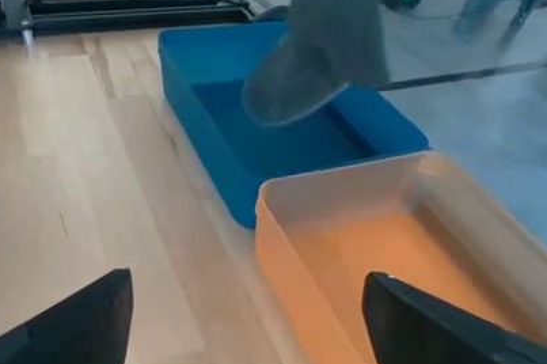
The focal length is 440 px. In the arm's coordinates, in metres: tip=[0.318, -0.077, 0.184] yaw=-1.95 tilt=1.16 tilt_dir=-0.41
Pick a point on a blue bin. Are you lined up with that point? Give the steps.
Blue bin: at (357, 131)
Spot straight below the gripper: below the picture
Gap right in the picture: about 0.159 m
Gap up in the picture: about 0.347 m
Picture right, in the arm's axes = (cos(yaw), sin(yaw)) = (cos(-1.95), sin(-1.95)) = (-0.370, -0.929)
Picture up, in the arm's axes = (-sin(yaw), cos(yaw)) = (0.929, -0.370)
Move = gap right * picture right + gap up * picture up = 0.159 * (-0.370, -0.929) + 0.347 * (0.929, -0.370) = (0.264, -0.276) m
Goal = tip + move = (0.318, -0.077) + (0.264, -0.276) = (0.582, -0.353) m
Distance to move = sqrt(0.264^2 + (-0.276)^2) = 0.382 m
Lined up (within 0.02 m)? 0.382 >= 0.02, so no
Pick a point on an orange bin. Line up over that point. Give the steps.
Orange bin: at (397, 217)
Spot straight below the gripper: below the picture
Gap right in the picture: about 0.179 m
Gap up in the picture: about 0.238 m
Picture right, in the arm's axes = (cos(yaw), sin(yaw)) = (cos(-1.95), sin(-1.95)) = (-0.370, -0.929)
Picture up, in the arm's axes = (-sin(yaw), cos(yaw)) = (0.929, -0.370)
Move = gap right * picture right + gap up * picture up = 0.179 * (-0.370, -0.929) + 0.238 * (0.929, -0.370) = (0.155, -0.254) m
Goal = tip + move = (0.318, -0.077) + (0.155, -0.254) = (0.473, -0.331) m
Distance to move = sqrt(0.155^2 + (-0.254)^2) = 0.298 m
Lined up before moving (within 0.02 m)? 0.298 >= 0.02, so no
